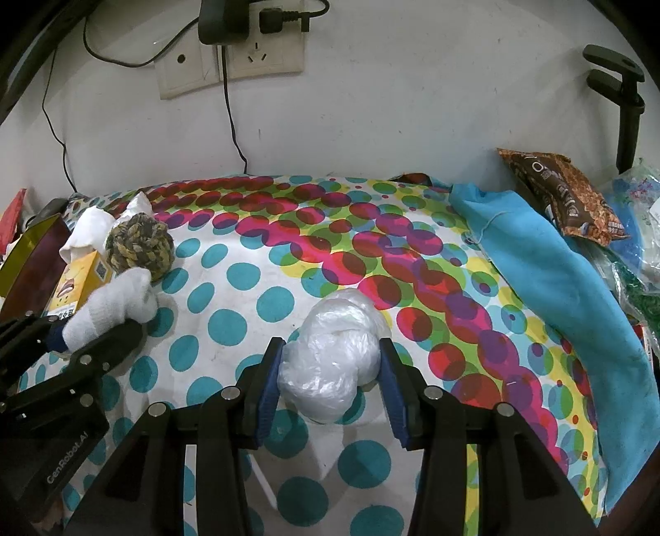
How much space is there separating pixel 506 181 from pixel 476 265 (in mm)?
155

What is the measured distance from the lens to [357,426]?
0.351 feet

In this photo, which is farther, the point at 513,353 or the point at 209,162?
the point at 209,162

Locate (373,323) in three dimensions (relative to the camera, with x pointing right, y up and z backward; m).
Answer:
(0.021, -0.020, -0.118)

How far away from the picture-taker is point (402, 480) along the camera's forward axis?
0.287ft

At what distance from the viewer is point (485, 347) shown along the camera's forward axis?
0.430ft

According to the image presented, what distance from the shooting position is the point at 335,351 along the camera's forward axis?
4.12 inches

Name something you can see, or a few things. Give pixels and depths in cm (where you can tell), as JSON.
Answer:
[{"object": "blue cloth", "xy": [557, 297]}, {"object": "crumpled plastic bag", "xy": [334, 355], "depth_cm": 10.4}]

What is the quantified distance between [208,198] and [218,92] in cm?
12.0

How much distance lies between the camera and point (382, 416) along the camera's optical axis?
11.0 cm

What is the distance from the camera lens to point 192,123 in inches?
8.66

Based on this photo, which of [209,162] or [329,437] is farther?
[209,162]

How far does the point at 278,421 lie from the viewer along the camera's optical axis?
0.356ft

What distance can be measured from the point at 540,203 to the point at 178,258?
32.6cm

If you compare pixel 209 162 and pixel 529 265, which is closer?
pixel 529 265

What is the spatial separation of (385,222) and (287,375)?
15.4 cm

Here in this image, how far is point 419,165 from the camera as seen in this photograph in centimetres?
24.4

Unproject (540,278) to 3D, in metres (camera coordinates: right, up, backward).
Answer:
(0.150, 0.002, -0.134)
